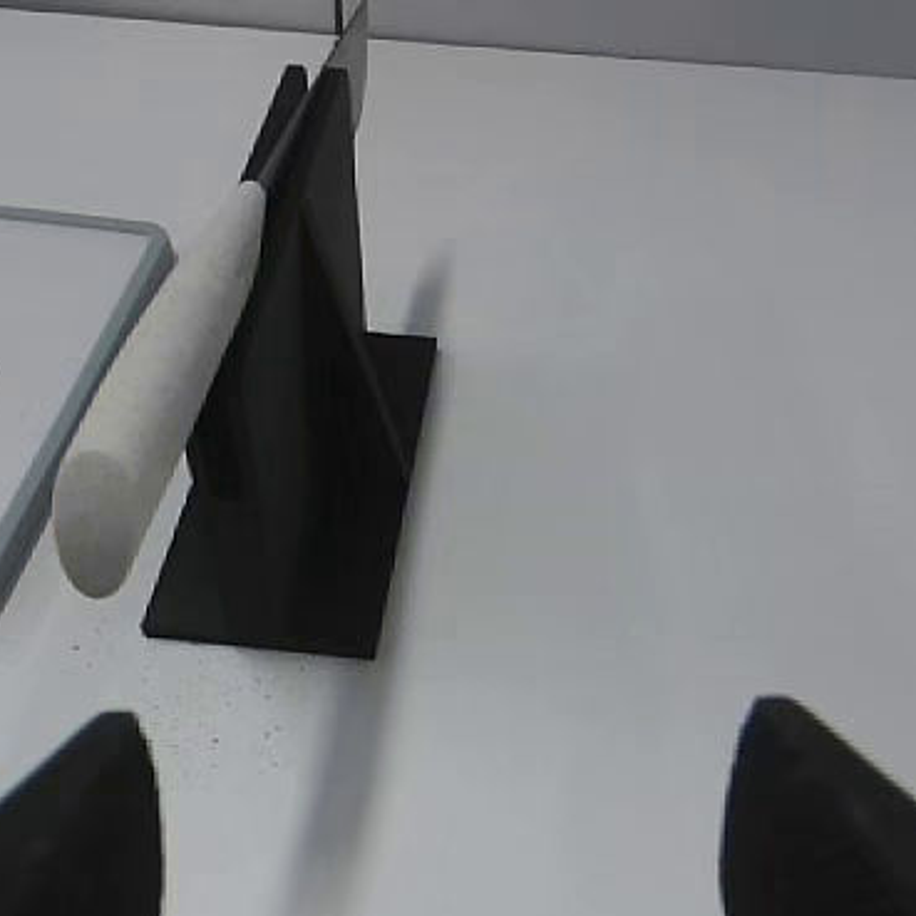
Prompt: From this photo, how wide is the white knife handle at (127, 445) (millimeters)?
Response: 21 mm

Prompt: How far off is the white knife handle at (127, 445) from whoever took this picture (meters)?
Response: 0.258 m

